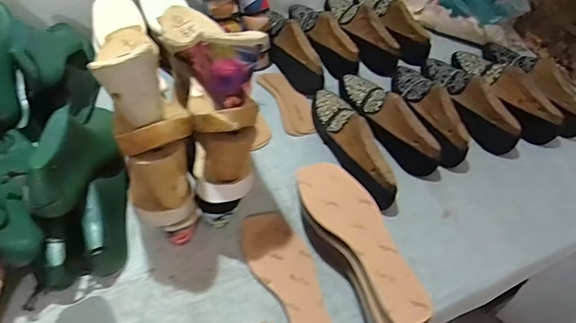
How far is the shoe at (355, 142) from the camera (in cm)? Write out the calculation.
Edge pixels: (316, 92), (395, 200)
True span across the line of sight ~ 22.7 cm
Span in pixels = sqrt((395 - 316)**2 + (200 - 92)**2) = 134 px
Focal length ~ 440 px
Distance from the camera = focal length * true span / span in pixels = 440 * 22.7 / 134 = 74.5 cm
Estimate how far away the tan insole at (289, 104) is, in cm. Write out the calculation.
Edge pixels: (272, 72), (308, 134)
True span across the line of sight ~ 13.7 cm
Span in pixels = sqrt((308 - 272)**2 + (134 - 72)**2) = 72 px
Distance from the camera = focal length * true span / span in pixels = 440 * 13.7 / 72 = 83.7 cm
